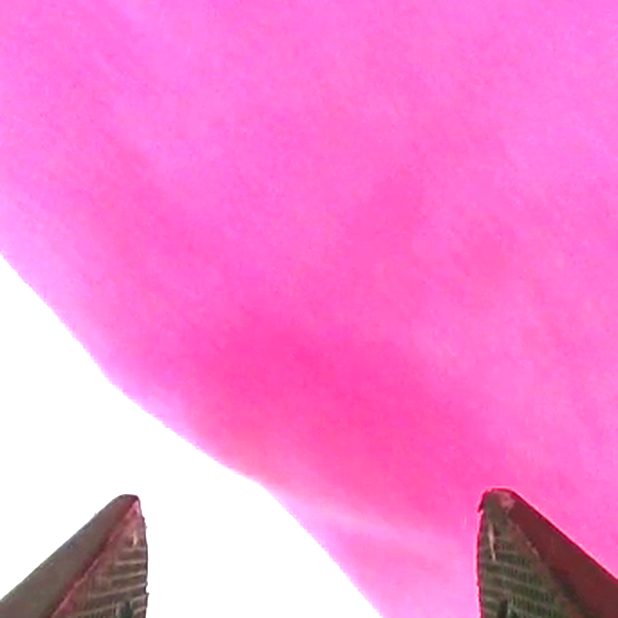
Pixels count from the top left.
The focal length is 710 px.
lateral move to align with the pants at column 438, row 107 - 21 mm to the right.
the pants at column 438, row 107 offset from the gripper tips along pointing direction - 47 mm.
